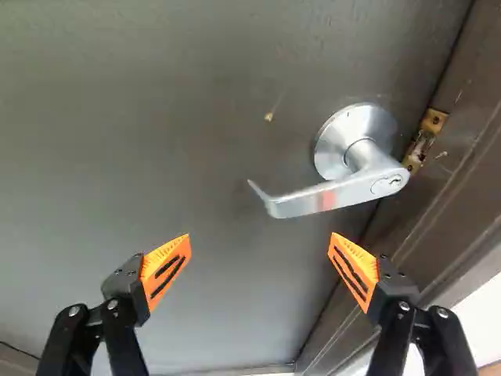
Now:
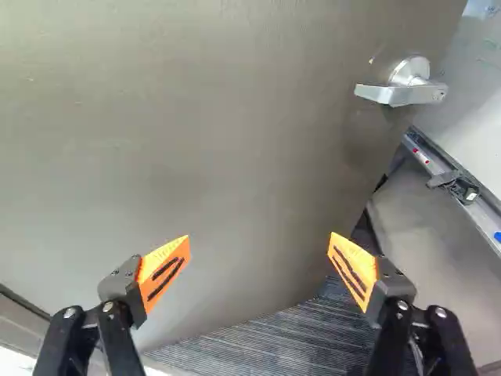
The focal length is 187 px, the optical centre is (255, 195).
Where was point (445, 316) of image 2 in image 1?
on the gripper
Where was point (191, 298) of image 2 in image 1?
hidden
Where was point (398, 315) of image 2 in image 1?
on the gripper
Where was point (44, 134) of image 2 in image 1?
out of view
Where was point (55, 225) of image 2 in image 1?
out of view
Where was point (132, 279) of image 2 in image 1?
on the gripper
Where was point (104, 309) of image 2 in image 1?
on the gripper
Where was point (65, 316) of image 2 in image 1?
on the gripper
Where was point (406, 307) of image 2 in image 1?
on the gripper
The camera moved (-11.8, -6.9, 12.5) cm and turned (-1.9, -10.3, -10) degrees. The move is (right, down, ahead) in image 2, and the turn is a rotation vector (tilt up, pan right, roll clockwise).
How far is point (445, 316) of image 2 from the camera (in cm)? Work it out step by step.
In image 1: it moves with the camera, so can't triangulate
Estimated depth ≈ 9.4 cm
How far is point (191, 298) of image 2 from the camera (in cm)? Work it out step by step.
In image 1: hidden, so can't triangulate
Estimated depth ≈ 61.1 cm
